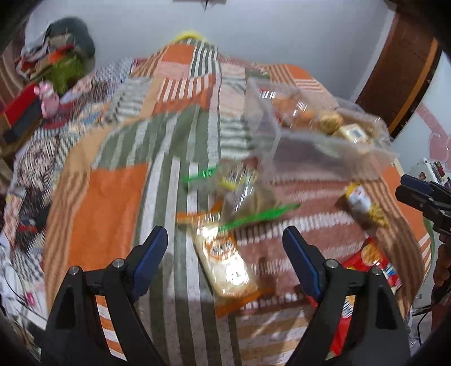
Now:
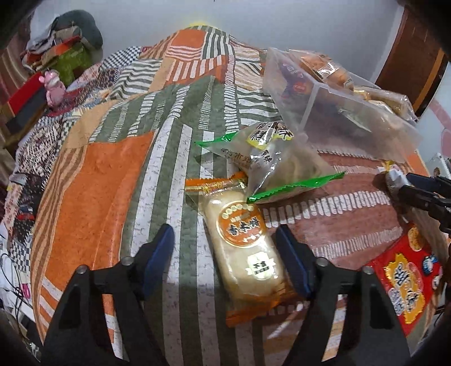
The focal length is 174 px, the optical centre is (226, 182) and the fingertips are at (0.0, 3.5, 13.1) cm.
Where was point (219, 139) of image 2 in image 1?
[202, 173]
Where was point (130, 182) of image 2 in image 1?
[132, 208]
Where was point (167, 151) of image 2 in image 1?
[161, 183]
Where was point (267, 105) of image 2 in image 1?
[246, 134]
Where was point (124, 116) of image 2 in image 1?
[121, 145]
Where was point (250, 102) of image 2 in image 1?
[231, 132]
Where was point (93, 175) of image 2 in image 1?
[98, 200]
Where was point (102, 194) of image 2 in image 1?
[108, 218]
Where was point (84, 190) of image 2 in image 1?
[92, 213]
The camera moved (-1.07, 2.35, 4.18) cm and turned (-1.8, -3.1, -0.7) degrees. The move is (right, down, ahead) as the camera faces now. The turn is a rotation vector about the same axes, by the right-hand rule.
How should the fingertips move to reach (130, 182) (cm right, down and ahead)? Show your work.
In image 1: (132, 208)
Lens distortion: too large to triangulate
Depth: about 13.9 cm
Right of the camera: about -8.6 cm
Down from the camera: about 0.0 cm
Offset = (right, down, depth) - fingertips = (-8.6, 0.0, 13.9) - (0.0, 3.5, 13.1) = (-8.6, -3.5, 0.8) cm
Between the fingers? no
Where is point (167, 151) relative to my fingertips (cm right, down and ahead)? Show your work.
In image 1: (161, 183)
Lens distortion: too large to triangulate
Depth: about 14.5 cm
Right of the camera: about -5.2 cm
Down from the camera: about -2.8 cm
Offset = (right, down, depth) - fingertips = (-5.2, -2.8, 14.5) - (0.0, 3.5, 13.1) = (-5.2, -6.3, 1.4) cm
Between the fingers? no
